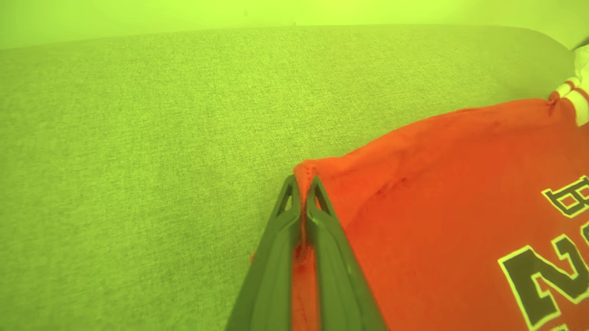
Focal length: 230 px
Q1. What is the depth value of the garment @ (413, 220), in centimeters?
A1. 14.1 cm.

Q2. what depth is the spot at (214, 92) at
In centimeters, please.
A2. 17.1 cm.

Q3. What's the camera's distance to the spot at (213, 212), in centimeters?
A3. 12.4 cm.

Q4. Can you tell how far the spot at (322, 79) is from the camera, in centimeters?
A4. 20.6 cm.

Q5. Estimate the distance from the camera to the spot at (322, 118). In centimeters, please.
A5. 17.7 cm.

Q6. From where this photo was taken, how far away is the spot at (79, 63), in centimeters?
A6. 16.7 cm.

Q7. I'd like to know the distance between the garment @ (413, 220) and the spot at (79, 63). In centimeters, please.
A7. 27.6 cm.

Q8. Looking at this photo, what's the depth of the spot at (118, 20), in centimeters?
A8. 30.7 cm.

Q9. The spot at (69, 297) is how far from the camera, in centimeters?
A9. 9.4 cm.

